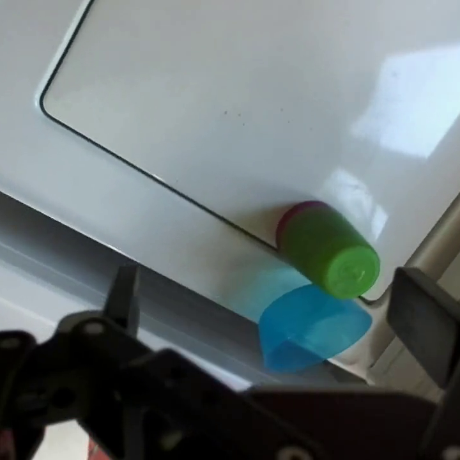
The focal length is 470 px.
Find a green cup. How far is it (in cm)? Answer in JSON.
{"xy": [327, 249], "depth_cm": 41.6}
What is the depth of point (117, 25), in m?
0.425
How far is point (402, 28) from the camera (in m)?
0.455
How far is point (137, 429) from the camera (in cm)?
9.9
